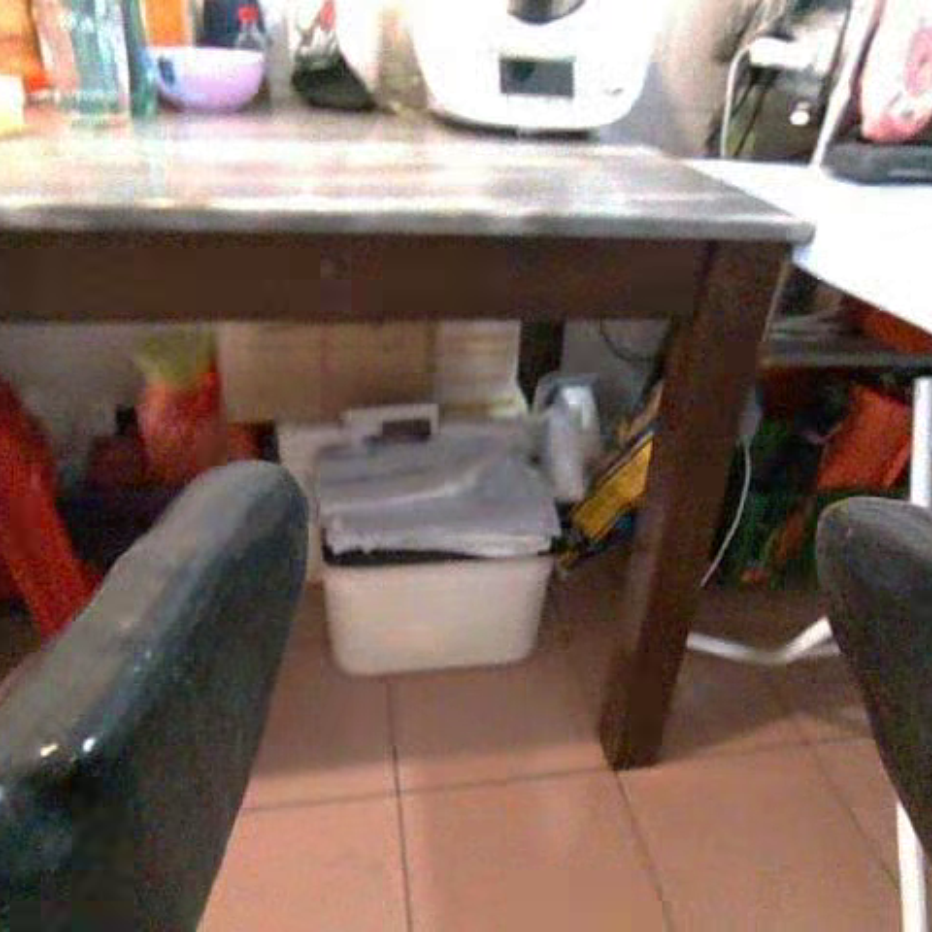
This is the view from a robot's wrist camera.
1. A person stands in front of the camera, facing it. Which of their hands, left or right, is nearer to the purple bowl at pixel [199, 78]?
Right.
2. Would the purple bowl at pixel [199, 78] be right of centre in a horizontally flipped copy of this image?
Yes.
